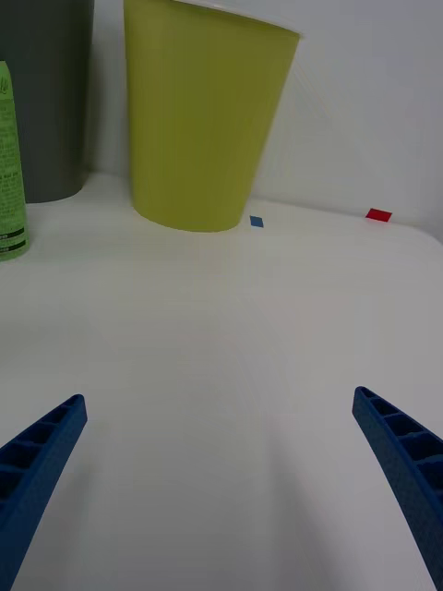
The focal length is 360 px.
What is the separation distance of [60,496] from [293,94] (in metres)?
0.57

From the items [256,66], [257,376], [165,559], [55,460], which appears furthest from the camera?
[256,66]

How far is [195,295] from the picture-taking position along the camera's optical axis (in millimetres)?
348

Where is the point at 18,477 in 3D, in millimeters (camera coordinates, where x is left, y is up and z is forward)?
(56, -50, 99)

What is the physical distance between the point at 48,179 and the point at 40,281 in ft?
0.60

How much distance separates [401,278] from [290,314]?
0.687ft

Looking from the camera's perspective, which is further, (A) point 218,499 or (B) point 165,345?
(B) point 165,345

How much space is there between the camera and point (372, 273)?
467mm

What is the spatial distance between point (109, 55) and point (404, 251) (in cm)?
51.4

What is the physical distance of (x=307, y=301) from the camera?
37.9 cm

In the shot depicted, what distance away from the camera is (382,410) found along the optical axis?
5.18 inches

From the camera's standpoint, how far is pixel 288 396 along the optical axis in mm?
263

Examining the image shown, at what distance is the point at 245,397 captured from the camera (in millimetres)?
255

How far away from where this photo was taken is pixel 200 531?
0.584 feet

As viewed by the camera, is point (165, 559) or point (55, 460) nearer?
point (55, 460)

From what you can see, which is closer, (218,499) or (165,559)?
(165,559)

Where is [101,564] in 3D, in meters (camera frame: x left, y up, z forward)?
(0.053, -0.119, 0.159)

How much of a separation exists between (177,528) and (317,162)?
1.872 feet

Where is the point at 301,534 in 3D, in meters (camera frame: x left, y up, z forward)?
(-0.042, -0.123, 0.186)

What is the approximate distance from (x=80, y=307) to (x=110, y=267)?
0.07 m

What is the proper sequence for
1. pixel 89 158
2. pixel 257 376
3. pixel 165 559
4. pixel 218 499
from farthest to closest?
pixel 89 158 → pixel 257 376 → pixel 218 499 → pixel 165 559

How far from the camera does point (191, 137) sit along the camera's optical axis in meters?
0.40

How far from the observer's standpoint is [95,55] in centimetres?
49.1
